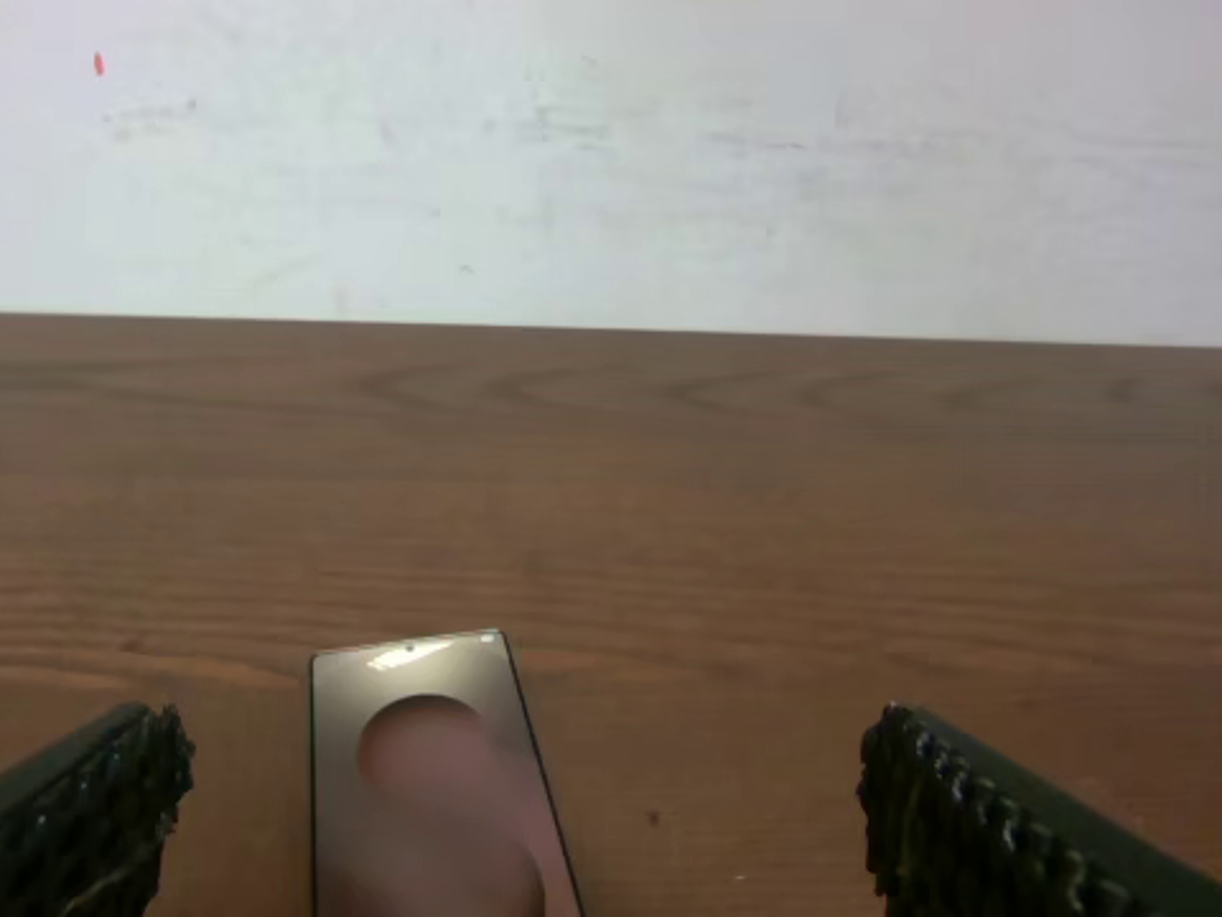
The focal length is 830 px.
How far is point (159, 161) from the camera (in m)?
0.535
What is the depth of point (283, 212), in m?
0.560
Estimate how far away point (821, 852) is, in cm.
26.9
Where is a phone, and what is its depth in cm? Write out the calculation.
Location: (439, 844)
Opposite edges: (311, 778), (543, 773)
Span in the image = √((543 − 311)² + (778 − 773)²) = 232 px
Physical span ≈ 7.8 cm
Depth = focal length × physical span ÷ span in the image = 830 × 7.8 ÷ 232 = 27.9 cm
